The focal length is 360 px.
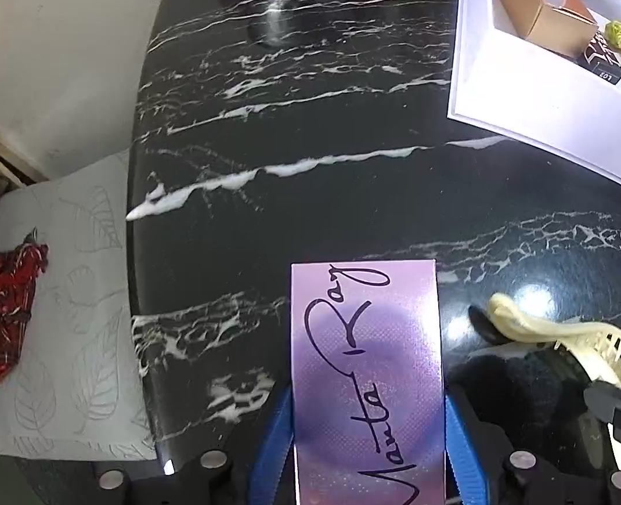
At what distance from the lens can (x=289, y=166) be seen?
0.155 metres

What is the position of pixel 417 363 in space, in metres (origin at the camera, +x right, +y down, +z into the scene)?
(0.034, 0.036, 0.107)

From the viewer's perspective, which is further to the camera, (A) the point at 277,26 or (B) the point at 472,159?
(A) the point at 277,26

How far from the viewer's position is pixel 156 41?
0.662ft

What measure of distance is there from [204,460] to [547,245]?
156 millimetres

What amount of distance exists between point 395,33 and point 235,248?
0.513ft

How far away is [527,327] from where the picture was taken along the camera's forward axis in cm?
11.0

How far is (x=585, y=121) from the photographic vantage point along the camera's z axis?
11.9cm

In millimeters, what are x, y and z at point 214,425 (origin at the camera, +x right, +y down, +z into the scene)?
(-39, 65, 123)

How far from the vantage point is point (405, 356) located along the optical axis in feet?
0.355

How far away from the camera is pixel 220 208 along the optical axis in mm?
152

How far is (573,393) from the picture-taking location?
11.2 centimetres

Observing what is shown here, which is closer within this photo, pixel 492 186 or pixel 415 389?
pixel 415 389

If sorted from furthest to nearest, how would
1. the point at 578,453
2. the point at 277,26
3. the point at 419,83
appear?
the point at 277,26, the point at 419,83, the point at 578,453

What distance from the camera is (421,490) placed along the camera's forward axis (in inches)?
3.68

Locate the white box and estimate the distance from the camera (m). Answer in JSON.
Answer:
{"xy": [568, 137], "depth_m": 0.134}

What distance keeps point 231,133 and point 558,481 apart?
0.181 meters

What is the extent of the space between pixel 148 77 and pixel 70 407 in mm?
463
